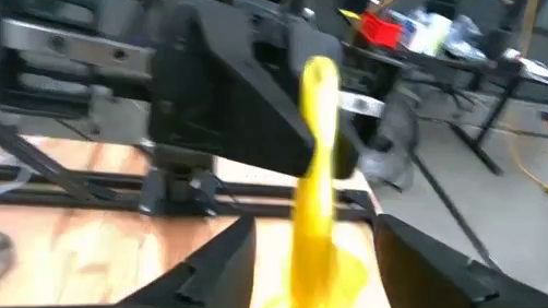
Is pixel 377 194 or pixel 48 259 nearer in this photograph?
pixel 48 259

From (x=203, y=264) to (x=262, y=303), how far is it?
469 mm

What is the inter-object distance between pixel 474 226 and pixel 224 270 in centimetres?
249.4

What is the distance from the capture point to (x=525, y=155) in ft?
10.45

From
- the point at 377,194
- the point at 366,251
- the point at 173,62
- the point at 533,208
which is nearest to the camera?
the point at 173,62

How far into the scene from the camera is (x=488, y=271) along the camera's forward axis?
6.7 cm

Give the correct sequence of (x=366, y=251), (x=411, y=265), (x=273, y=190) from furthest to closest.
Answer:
(x=273, y=190)
(x=366, y=251)
(x=411, y=265)

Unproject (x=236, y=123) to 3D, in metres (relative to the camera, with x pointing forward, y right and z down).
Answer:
(0.118, -0.012, -0.010)

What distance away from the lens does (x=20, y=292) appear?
448 millimetres

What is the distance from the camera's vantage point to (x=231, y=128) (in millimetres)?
119

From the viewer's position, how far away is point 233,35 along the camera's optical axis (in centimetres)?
12.8

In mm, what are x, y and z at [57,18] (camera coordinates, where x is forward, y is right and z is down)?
(135, -80, -50)

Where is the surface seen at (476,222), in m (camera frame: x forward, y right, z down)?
(2.216, 1.310, 0.441)

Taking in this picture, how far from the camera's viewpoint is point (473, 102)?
4003 mm

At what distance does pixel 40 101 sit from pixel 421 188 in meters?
2.54

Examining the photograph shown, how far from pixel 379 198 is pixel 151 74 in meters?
2.22

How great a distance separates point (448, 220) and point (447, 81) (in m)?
2.13

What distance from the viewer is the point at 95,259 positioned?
1.667ft

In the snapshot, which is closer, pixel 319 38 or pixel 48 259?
pixel 319 38

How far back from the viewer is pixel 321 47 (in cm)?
15.4

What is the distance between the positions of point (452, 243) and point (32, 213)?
207.1cm

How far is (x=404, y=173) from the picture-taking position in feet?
7.95

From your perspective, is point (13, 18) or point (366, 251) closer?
point (13, 18)
